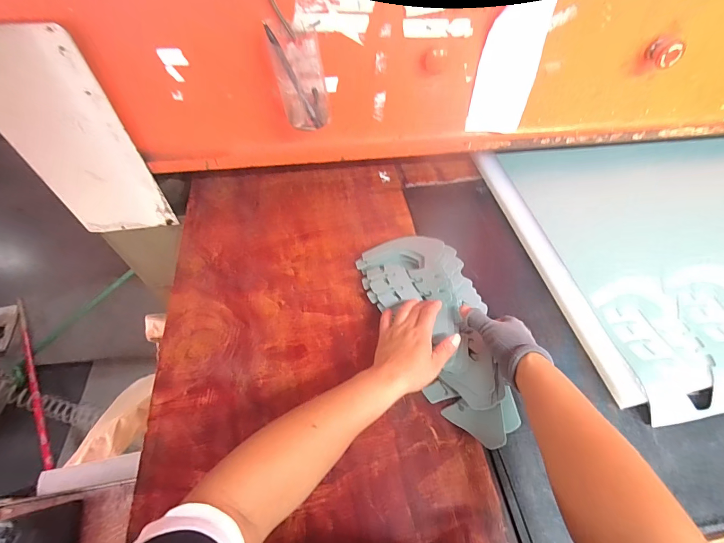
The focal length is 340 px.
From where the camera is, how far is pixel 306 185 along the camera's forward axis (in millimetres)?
679

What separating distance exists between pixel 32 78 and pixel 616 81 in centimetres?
87.1

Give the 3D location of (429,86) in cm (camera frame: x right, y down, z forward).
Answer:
(10.7, -29.3, 54.4)

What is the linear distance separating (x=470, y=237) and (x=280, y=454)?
0.450 meters

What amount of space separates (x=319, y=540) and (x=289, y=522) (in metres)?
0.038

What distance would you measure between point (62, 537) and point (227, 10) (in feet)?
2.669

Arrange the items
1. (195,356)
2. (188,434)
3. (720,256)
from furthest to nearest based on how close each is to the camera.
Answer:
(720,256) → (195,356) → (188,434)

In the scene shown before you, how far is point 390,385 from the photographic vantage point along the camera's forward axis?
387 mm

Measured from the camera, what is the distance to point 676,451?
416mm

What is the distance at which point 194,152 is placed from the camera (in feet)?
1.841

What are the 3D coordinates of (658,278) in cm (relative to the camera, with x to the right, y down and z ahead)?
(45.2, 1.1, 52.1)

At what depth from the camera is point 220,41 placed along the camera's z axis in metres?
0.471

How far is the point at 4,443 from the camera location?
1.283 metres

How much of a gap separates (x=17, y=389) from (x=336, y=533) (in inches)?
61.76

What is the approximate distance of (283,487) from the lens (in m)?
0.316

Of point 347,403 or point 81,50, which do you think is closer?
point 347,403

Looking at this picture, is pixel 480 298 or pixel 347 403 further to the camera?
pixel 480 298

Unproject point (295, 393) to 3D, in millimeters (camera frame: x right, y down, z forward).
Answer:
(-89, 165, 457)

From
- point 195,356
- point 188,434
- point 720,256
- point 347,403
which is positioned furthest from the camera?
point 720,256

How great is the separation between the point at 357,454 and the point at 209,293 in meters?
0.324

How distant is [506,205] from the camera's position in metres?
0.618

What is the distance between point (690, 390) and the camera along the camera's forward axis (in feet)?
1.446
